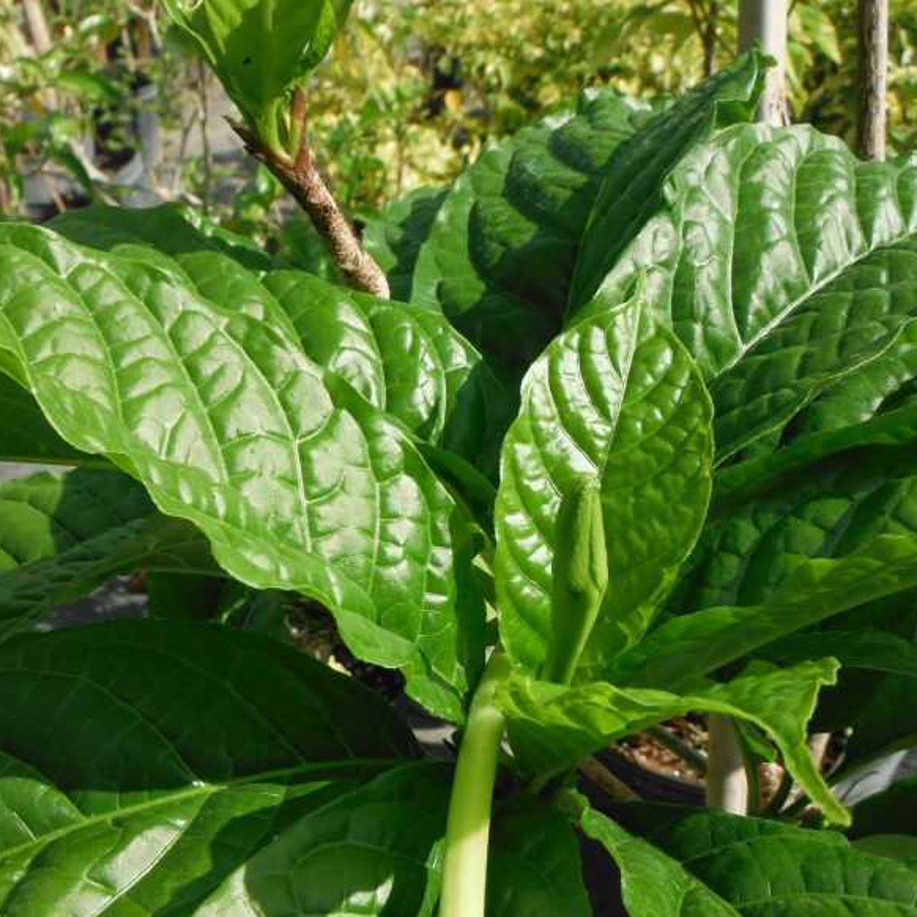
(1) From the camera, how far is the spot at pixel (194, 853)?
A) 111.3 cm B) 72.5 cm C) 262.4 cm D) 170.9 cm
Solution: B) 72.5 cm
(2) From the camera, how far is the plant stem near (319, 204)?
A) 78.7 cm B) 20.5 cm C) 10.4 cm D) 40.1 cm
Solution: A) 78.7 cm
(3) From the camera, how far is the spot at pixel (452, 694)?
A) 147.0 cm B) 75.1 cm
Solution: B) 75.1 cm
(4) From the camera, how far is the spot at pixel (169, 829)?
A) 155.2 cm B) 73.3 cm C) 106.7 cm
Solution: B) 73.3 cm
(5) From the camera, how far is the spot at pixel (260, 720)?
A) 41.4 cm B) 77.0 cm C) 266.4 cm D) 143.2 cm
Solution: B) 77.0 cm
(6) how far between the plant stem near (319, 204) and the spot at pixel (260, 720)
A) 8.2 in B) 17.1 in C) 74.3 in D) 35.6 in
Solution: A) 8.2 in
